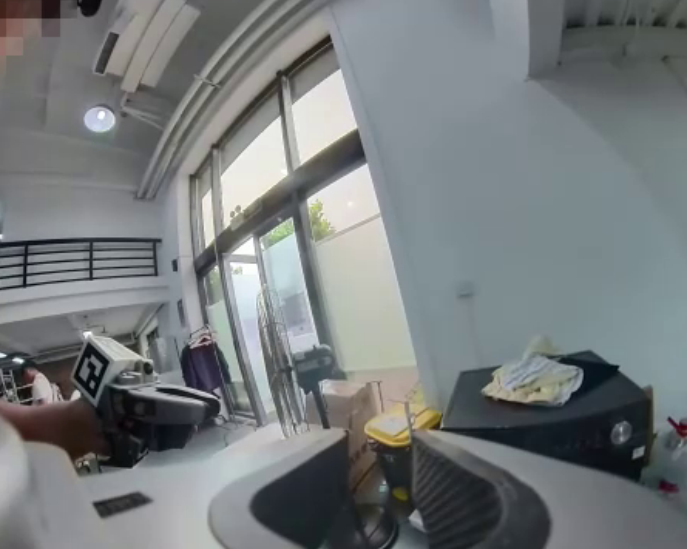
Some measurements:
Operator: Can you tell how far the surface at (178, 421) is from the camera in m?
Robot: 0.22 meters.
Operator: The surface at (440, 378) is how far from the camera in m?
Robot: 1.23 meters.
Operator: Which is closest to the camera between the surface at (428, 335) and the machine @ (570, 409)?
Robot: The machine @ (570, 409).
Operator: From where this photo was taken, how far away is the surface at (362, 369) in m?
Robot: 2.01 meters.
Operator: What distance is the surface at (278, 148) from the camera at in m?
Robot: 2.81 meters.
